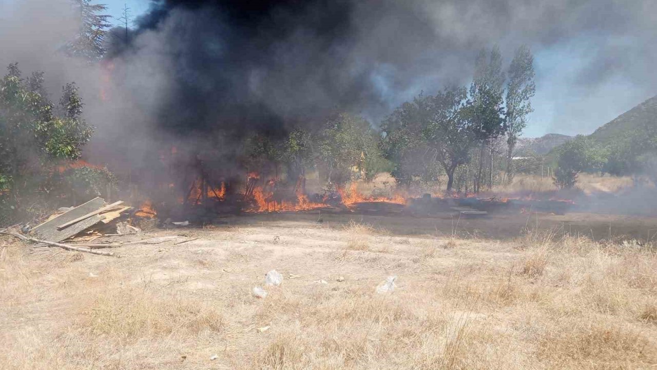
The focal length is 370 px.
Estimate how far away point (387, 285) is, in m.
5.895
